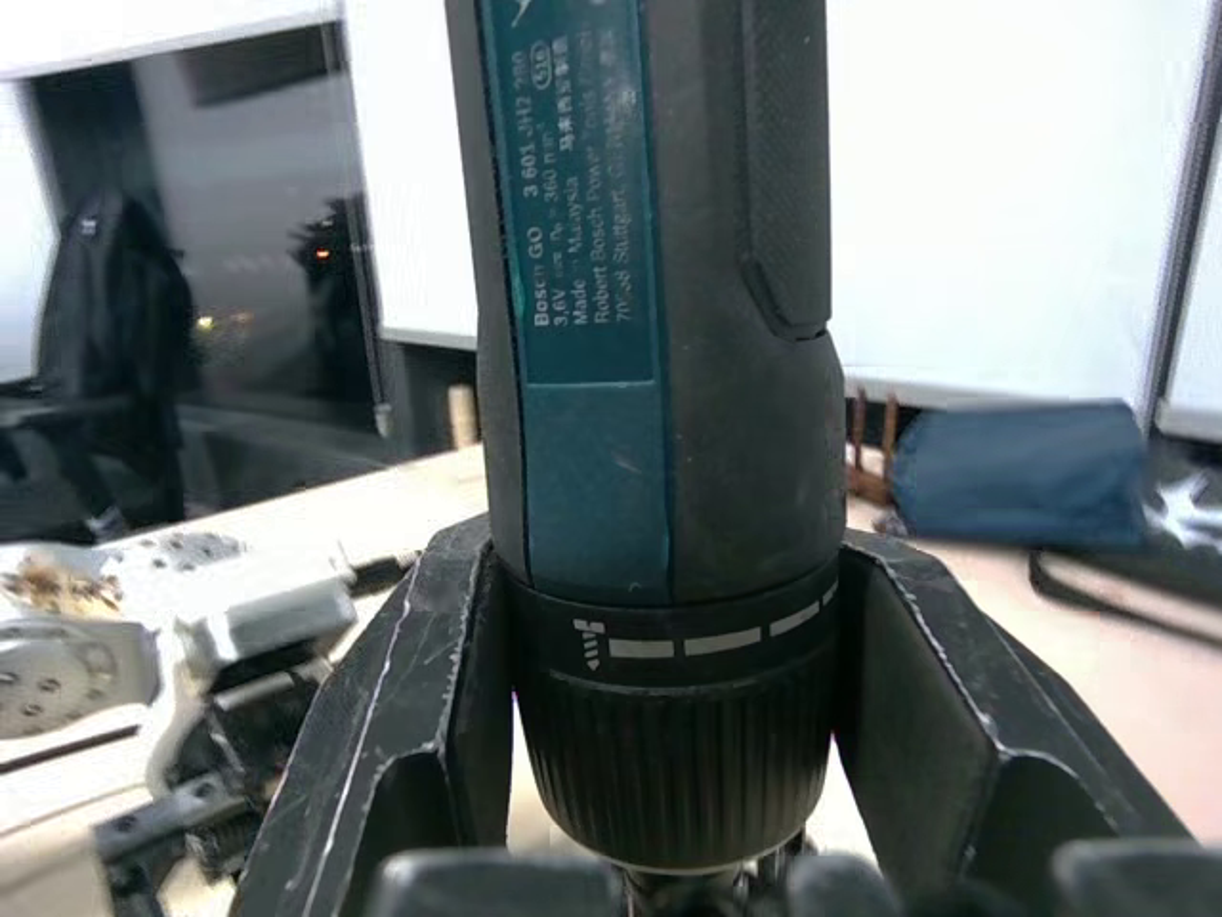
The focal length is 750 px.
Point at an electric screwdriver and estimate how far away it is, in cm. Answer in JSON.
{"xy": [646, 134], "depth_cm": 6.1}
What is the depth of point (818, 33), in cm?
6.7
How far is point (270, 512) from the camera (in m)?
0.722
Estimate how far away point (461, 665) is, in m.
0.062
